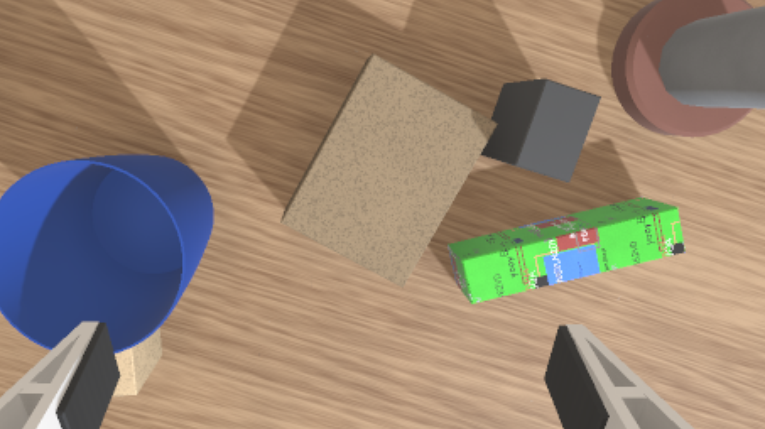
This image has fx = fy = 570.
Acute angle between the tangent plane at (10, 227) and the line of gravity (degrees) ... 2°
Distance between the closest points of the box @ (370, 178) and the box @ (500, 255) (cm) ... 2.4 centimeters
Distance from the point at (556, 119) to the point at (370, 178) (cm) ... 10.3 centimeters
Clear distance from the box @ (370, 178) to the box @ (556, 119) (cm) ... 0.8 centimeters
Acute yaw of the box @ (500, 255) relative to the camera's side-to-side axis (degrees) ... 13°
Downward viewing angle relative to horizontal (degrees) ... 77°
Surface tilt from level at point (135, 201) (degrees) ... 0°
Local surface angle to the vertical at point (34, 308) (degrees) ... 2°
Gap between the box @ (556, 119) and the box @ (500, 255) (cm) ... 3.7 centimeters
